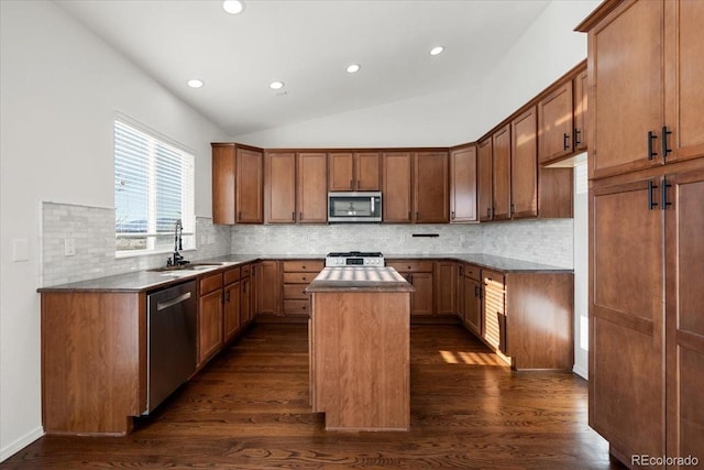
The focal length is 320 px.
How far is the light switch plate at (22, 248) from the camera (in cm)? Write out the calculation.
Edges: (20, 238), (20, 261)
Real size ≈ 13.2 cm
Size in pixels = 261 - 238 = 23 px
Depth = focal length · real size / size in pixels = 320 · 13.2 / 23 = 183.7 cm
